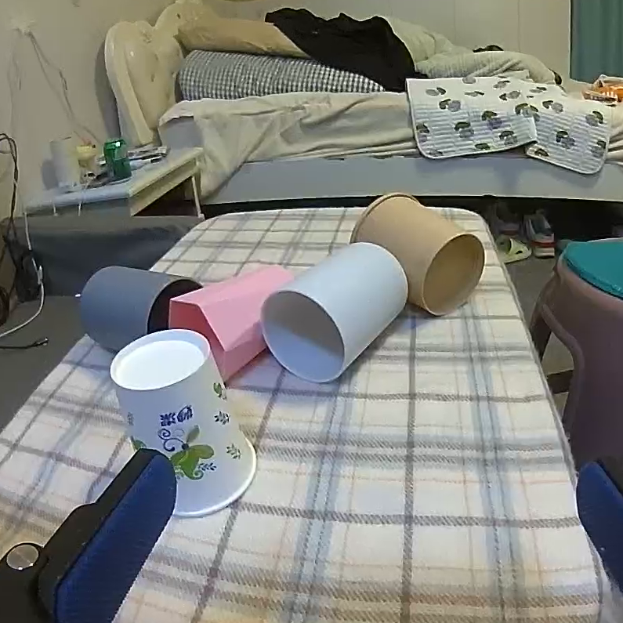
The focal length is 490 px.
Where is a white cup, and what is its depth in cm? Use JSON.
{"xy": [172, 392], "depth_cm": 20.4}
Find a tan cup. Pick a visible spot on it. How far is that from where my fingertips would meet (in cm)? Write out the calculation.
Where the fingertips would meet: pixel (381, 449), depth ≈ 12.9 cm
Tan cup: pixel (441, 258), depth ≈ 37.6 cm
Ahead = object depth - fingertip depth = 37.6 - 12.9 = 24.7 cm
Right of the fingertips ≈ 4.9 cm
Down from the fingertips ≈ -8.2 cm
Distance = √(ahead² + right² + down²) = √(24.7² + 4.9² + (-8.2)²) = 26.5 cm
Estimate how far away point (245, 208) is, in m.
1.627
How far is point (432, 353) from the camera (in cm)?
35.8
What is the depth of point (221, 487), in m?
0.233
